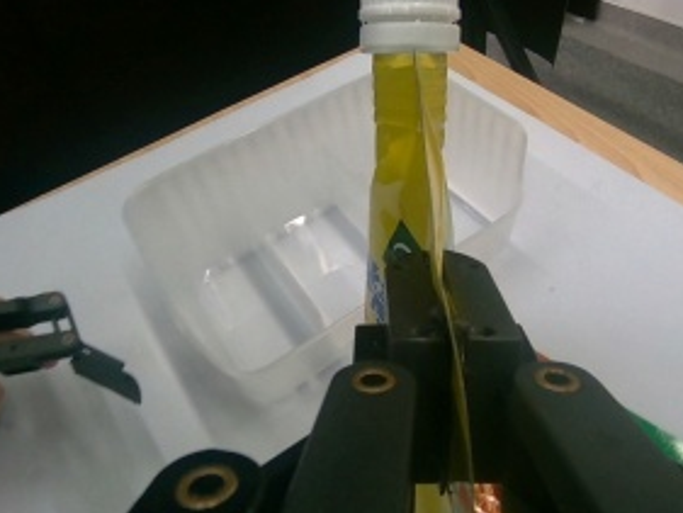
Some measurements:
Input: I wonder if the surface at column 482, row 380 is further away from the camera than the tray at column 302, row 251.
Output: No.
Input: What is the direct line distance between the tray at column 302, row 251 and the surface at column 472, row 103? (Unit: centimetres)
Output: About 16.6 cm.
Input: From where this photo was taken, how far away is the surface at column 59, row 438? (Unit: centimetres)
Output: About 34.5 cm.
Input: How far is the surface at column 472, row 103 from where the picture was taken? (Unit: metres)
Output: About 0.363 m.
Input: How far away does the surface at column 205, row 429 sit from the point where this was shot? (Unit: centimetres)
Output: About 33.2 cm.
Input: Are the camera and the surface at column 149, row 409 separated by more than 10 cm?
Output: Yes.
